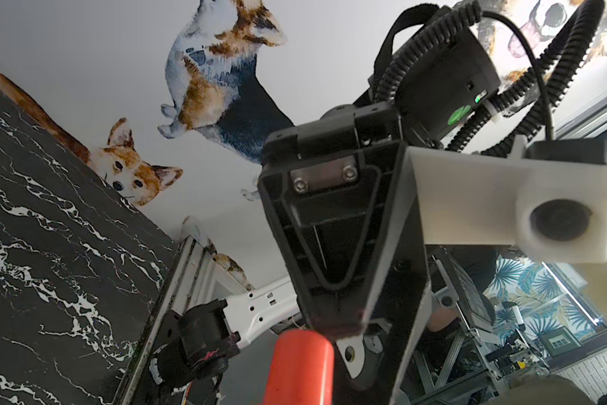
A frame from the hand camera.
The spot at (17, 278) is 0.0 in above the table.
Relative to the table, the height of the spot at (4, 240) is 0.0 in.
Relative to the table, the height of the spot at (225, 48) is 12.1 in.
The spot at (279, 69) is 14.0 in above the table.
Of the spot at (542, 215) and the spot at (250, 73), the spot at (250, 73) is lower.
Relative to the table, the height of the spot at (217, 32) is 12.4 in.
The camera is 17.9 in above the table.
